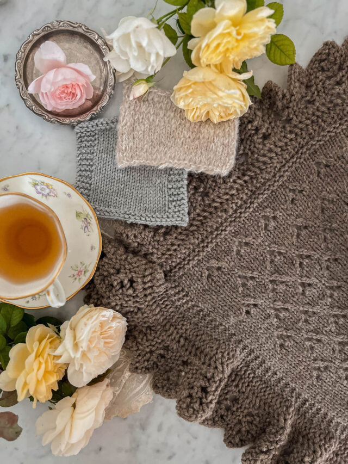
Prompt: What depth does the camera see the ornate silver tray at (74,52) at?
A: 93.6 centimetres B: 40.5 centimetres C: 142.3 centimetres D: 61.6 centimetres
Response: D

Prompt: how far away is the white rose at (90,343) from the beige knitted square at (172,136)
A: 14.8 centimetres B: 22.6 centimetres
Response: B

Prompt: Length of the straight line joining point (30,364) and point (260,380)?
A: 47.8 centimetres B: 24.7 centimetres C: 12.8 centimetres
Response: B

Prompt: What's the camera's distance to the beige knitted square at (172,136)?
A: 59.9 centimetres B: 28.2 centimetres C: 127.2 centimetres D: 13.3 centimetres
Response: A

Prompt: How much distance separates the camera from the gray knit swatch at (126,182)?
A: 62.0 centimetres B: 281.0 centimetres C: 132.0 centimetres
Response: A

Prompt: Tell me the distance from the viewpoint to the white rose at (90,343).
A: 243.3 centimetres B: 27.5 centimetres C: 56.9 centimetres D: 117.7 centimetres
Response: C

